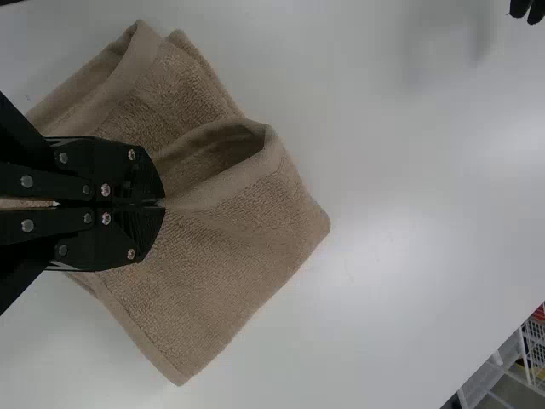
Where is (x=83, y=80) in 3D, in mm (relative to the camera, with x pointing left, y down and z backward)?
(135, -86, -232)

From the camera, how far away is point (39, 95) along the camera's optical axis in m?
0.23

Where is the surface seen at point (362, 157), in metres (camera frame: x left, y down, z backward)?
(-0.092, -0.048, -0.358)

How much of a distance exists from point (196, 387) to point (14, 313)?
162mm

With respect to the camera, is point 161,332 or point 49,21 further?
point 161,332

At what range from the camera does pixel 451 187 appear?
426 mm

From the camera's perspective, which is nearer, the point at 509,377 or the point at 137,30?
the point at 137,30

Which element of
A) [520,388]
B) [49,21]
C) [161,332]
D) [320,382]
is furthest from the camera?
[520,388]

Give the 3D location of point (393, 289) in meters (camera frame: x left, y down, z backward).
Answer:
(-0.142, 0.105, -0.405)

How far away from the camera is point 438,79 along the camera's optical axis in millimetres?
388

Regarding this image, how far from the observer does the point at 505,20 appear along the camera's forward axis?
422 mm

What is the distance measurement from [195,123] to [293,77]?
105 mm

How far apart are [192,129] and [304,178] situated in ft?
0.39

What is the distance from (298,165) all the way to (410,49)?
0.608 ft

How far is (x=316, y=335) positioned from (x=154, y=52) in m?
0.31

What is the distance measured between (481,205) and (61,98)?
0.49m

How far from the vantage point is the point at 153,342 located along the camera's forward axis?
0.26 m

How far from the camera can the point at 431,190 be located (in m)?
0.41

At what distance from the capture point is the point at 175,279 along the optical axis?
269 mm

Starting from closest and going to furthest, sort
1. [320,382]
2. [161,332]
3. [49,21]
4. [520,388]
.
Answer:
[49,21] < [161,332] < [320,382] < [520,388]

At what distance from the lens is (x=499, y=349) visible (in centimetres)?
180.2

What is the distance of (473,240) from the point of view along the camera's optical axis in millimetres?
461
